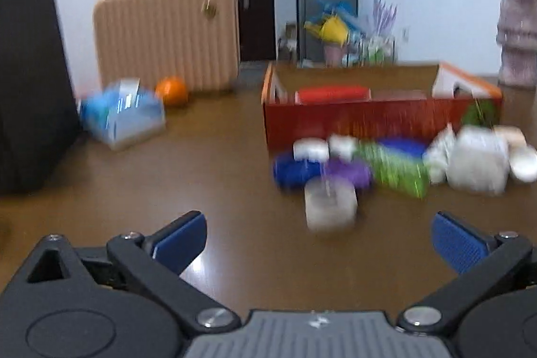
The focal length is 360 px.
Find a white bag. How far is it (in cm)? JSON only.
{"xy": [475, 165], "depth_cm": 33.6}
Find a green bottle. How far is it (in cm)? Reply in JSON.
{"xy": [393, 167], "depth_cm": 34.9}
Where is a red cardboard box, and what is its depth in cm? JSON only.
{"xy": [369, 119], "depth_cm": 42.9}
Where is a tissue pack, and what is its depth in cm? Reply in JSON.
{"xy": [124, 114], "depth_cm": 46.3}
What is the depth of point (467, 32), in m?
1.398
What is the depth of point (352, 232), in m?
0.294
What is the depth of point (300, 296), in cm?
22.6
